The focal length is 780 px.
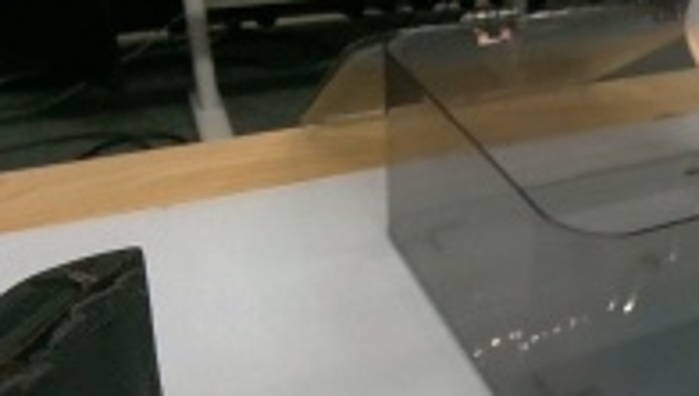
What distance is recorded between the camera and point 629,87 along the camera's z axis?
412 mm

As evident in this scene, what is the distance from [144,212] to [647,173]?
27.9 centimetres

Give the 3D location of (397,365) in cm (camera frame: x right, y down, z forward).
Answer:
(2.0, 6.9, 31.6)

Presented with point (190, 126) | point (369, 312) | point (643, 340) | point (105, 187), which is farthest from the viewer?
point (190, 126)

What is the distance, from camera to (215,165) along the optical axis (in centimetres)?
48.2

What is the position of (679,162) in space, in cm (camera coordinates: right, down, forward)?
(19.8, -2.2, 44.4)

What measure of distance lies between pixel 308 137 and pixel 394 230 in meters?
0.15

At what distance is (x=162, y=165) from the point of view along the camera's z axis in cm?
48.7

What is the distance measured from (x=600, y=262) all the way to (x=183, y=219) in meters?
0.24

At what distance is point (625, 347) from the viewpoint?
254 millimetres

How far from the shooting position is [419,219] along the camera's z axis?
339 millimetres

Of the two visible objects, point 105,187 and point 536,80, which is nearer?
point 536,80

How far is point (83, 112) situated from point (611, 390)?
178.2 centimetres

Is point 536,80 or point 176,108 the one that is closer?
point 536,80

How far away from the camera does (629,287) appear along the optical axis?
0.781ft

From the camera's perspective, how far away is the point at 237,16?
202.7cm

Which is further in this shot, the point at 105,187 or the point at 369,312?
the point at 105,187

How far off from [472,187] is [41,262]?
0.710 ft

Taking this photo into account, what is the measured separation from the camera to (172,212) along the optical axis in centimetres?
41.3

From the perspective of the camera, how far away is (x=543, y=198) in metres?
0.42

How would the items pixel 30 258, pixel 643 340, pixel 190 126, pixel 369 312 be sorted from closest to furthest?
pixel 643 340, pixel 369 312, pixel 30 258, pixel 190 126

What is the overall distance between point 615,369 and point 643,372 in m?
0.01

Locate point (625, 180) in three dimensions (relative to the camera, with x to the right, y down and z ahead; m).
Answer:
(0.159, -0.011, 0.430)
